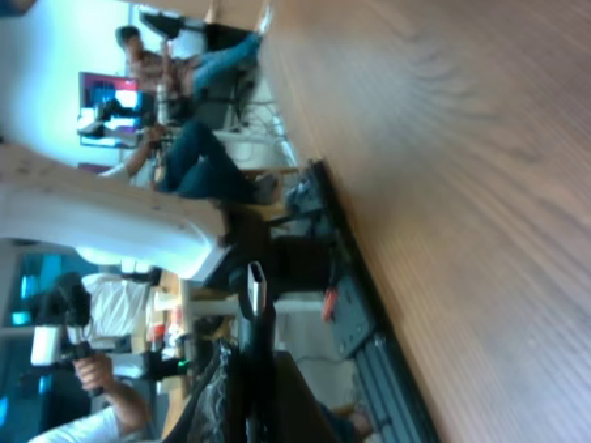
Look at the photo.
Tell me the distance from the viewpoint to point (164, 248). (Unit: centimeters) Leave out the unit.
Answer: 37.4
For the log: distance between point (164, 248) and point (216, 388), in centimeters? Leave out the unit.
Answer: 32.0
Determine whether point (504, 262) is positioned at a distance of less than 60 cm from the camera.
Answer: Yes
